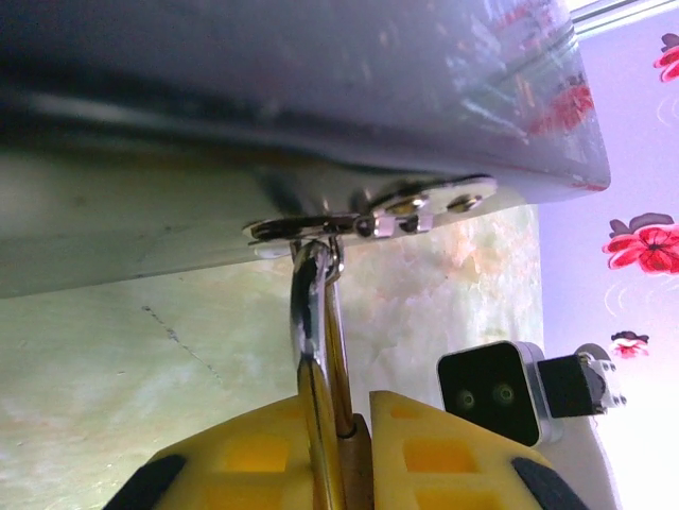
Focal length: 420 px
The camera sees the point at [73, 412] at a depth of 10.8 cm.
The point at [332, 242] and the point at [524, 386] sit about 13.1 cm from each other.
distance from the point at [311, 95] to the point at [648, 134] is roughly 72.0 cm
Along the camera's viewing axis, the point at [458, 167] is 6.7 cm out.
In the depth comparison of the point at [648, 134] and the point at [332, 242], the closer one is the point at [332, 242].
The estimated depth of the point at [250, 413] from the camera is 7.8 cm.
The estimated depth of the point at [524, 386] from the camera is 16.7 cm.
